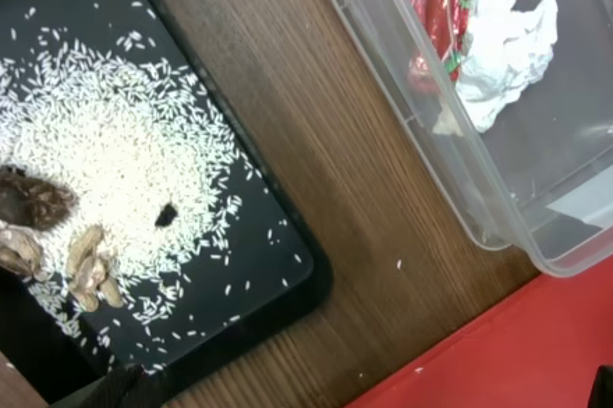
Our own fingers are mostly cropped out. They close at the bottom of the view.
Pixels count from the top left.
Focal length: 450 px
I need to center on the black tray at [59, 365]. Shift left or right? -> Confirmed: left.
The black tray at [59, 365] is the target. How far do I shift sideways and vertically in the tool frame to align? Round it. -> Move 21cm to the left and 14cm down.
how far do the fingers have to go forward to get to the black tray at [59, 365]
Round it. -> I'd say 15cm.
